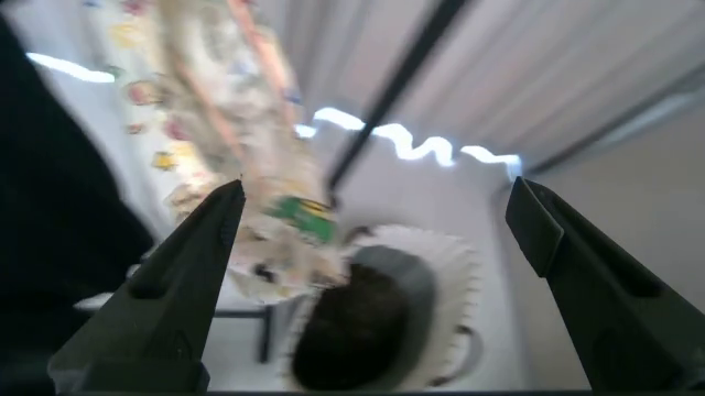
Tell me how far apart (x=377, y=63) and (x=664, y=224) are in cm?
94.3

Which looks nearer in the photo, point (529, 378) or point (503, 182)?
point (529, 378)

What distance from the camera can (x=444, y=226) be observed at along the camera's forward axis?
142.1 centimetres

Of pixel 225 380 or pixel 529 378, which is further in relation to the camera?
pixel 529 378

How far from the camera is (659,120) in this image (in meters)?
1.010

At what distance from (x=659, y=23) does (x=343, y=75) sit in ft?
2.950

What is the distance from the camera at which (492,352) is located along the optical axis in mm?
1267

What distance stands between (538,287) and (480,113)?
67.7 cm

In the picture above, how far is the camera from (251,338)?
1047 mm

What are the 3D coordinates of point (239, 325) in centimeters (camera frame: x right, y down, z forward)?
(-33.1, 37.9, 105.0)

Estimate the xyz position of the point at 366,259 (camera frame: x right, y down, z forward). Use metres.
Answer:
(0.044, 0.182, 1.051)

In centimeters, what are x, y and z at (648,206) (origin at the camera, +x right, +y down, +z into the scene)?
(84.8, 2.6, 100.7)

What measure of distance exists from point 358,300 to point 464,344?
47.4cm

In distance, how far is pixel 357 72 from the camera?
3.902ft

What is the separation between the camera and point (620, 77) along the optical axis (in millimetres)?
1140

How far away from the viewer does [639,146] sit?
1.049 metres

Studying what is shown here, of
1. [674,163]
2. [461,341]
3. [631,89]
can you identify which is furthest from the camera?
[631,89]

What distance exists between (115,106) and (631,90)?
173.1 cm

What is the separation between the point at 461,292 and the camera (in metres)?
0.858

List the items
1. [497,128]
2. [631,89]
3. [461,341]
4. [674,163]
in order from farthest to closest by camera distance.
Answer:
[497,128]
[631,89]
[674,163]
[461,341]

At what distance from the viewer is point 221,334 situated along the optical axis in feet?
3.368

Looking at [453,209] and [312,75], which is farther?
[453,209]

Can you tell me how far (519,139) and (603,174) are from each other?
0.431 meters
